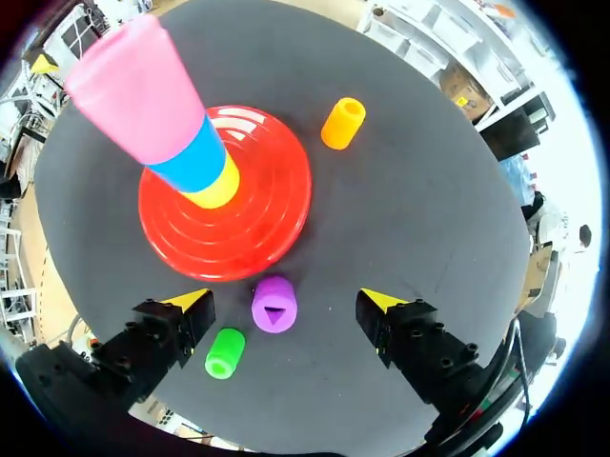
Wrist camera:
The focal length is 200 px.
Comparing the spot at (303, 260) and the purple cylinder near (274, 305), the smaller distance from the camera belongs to the purple cylinder near (274, 305).
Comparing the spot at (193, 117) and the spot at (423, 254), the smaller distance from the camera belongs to the spot at (193, 117).
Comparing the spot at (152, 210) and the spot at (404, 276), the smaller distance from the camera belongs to the spot at (152, 210).
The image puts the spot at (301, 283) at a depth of 18 centimeters.
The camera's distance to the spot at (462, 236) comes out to 20 centimeters.
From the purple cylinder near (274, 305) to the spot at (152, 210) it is 14 centimeters.
